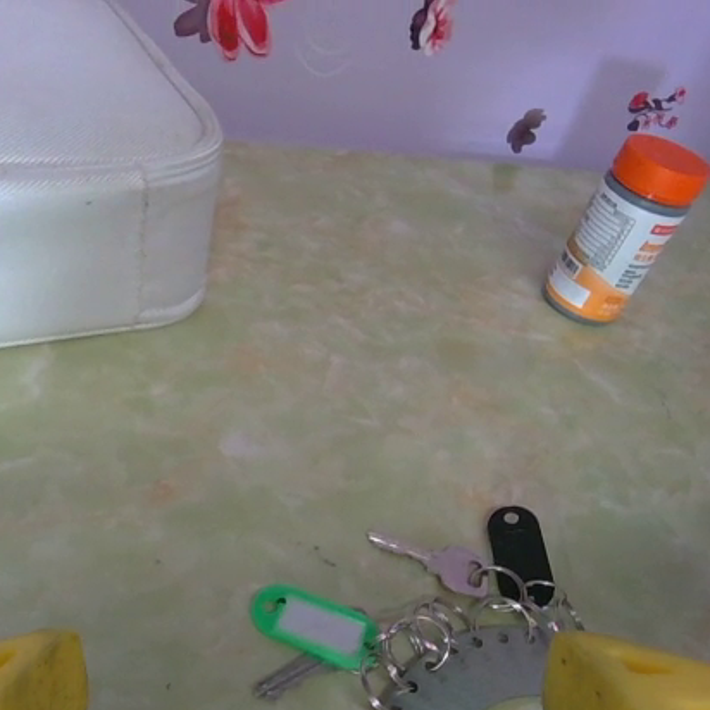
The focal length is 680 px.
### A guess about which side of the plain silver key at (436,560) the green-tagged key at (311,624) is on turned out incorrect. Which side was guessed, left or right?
right

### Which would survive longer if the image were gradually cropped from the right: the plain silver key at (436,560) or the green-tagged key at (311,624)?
the green-tagged key

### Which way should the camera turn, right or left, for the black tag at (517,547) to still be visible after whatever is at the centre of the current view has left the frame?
right

